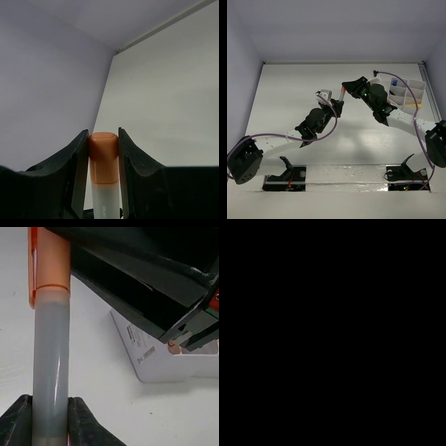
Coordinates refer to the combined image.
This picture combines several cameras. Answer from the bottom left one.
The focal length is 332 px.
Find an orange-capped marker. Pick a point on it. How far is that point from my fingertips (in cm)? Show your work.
Where the fingertips would meet: at (51, 402), depth: about 14.9 cm
Orange-capped marker: at (51, 371), depth: about 13.1 cm
Forward = object depth - fingertip depth = 13.1 - 14.9 = -1.8 cm
Right of the fingertips: about 0.1 cm
Down from the fingertips: about -1.4 cm
Straight-line distance = sqrt(forward^2 + right^2 + down^2) = sqrt((-1.8)^2 + 0.1^2 + (-1.4)^2) = 2.3 cm
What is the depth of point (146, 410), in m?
0.442
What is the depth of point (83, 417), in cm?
11.2
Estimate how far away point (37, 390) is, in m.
0.132
